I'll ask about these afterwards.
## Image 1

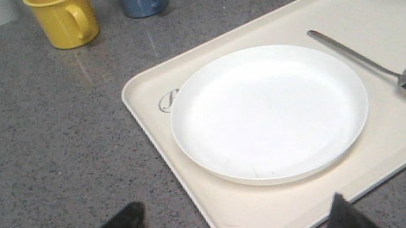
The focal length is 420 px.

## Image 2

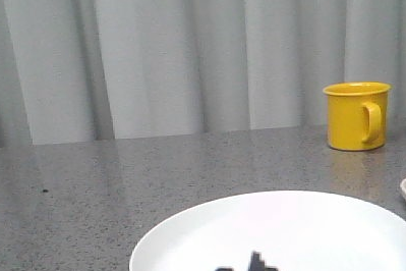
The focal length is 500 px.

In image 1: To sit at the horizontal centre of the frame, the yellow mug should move right.
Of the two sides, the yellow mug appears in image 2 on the right.
